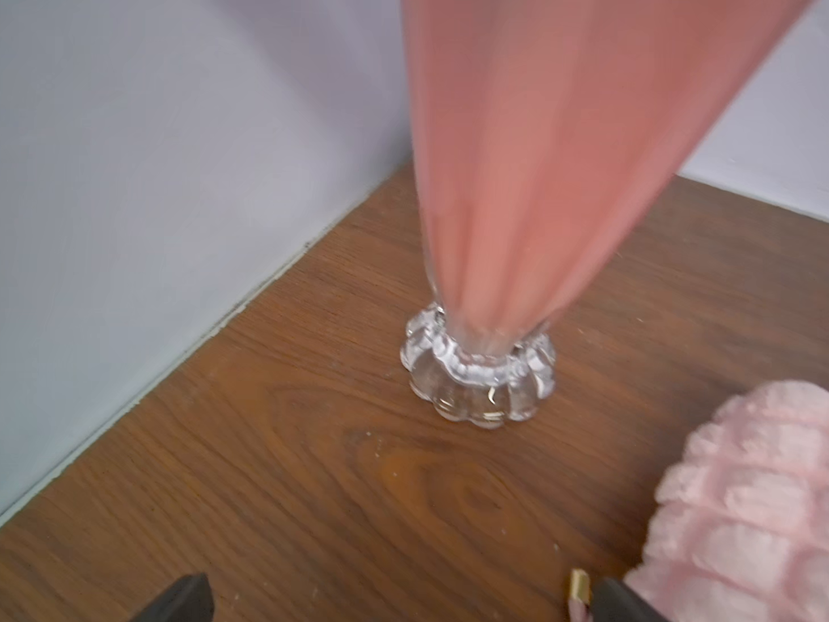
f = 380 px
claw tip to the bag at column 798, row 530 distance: 14 centimetres
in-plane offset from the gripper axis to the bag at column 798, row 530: 14 centimetres right, 2 centimetres down
